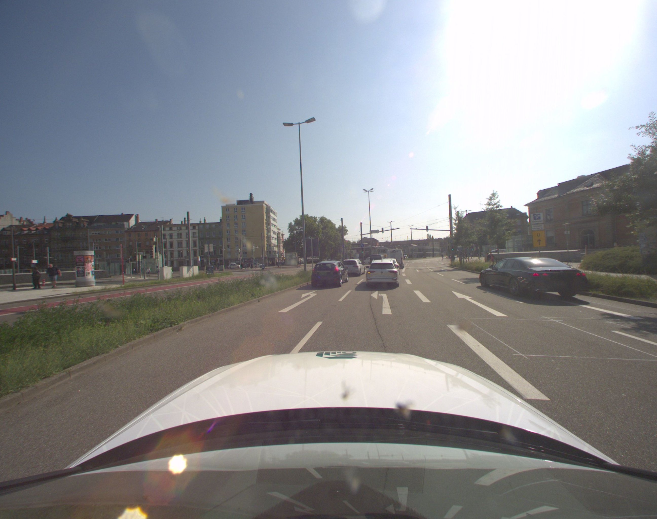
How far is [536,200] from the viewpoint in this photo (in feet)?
160

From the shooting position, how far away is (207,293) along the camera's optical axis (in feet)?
23.2

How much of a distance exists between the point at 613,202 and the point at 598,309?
3.95 m

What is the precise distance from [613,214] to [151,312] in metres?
13.8

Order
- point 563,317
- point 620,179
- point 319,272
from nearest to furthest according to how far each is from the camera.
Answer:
point 563,317, point 620,179, point 319,272

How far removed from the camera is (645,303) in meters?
7.16

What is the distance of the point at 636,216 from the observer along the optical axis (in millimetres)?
7623

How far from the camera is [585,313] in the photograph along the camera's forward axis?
21.0 feet

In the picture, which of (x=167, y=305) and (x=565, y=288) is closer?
(x=167, y=305)

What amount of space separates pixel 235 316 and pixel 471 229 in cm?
3012

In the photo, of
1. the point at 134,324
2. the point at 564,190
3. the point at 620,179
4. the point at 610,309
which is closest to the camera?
the point at 134,324

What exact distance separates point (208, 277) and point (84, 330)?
21993 millimetres

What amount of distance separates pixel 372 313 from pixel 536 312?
4.30 m

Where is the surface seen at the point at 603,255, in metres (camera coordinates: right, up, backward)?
(17.84, 0.14, -16.24)

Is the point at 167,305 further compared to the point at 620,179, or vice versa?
the point at 620,179

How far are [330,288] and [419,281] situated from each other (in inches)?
235

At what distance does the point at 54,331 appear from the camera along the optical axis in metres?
3.92

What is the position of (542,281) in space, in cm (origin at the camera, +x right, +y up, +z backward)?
(691, -77, -811)

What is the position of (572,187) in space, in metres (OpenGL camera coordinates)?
(43.07, 12.54, -44.19)

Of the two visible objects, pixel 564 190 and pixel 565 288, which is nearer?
pixel 565 288

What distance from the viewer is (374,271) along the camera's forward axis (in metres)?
12.2

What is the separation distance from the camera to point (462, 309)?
7.11 m

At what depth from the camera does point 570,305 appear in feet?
24.2
